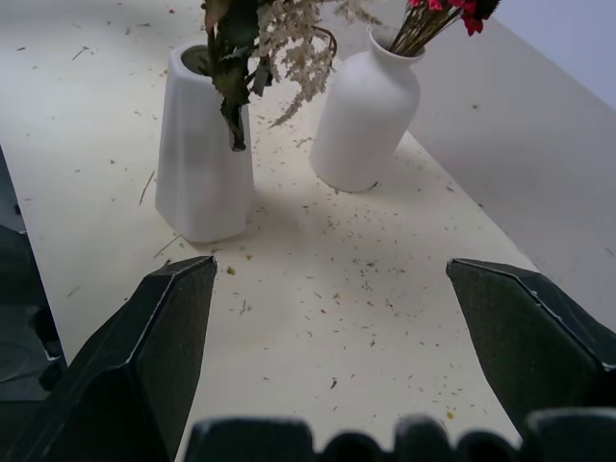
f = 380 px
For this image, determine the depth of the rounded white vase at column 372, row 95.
30.0 cm.
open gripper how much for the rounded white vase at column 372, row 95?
7.5 cm.
